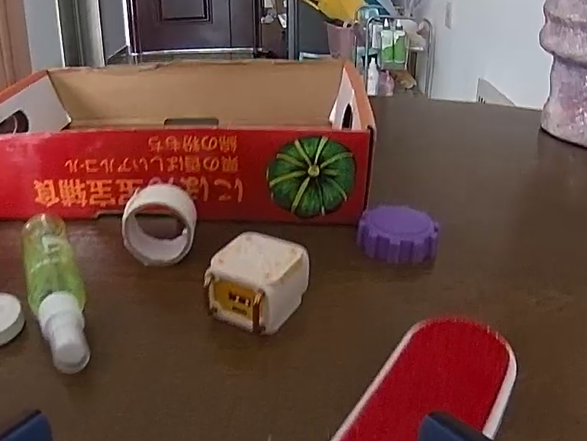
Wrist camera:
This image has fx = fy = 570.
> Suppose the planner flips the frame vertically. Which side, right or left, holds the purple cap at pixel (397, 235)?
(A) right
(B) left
A
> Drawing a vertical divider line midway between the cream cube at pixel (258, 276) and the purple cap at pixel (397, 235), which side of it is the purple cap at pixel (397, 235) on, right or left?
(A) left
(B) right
B
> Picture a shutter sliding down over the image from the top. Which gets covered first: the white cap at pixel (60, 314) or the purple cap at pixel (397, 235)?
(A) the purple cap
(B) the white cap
A
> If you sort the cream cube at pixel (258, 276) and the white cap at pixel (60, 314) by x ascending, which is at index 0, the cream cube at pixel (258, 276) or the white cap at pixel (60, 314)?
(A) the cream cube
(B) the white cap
B
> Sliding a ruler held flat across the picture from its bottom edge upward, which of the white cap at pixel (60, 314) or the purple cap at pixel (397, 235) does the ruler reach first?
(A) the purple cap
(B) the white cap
B
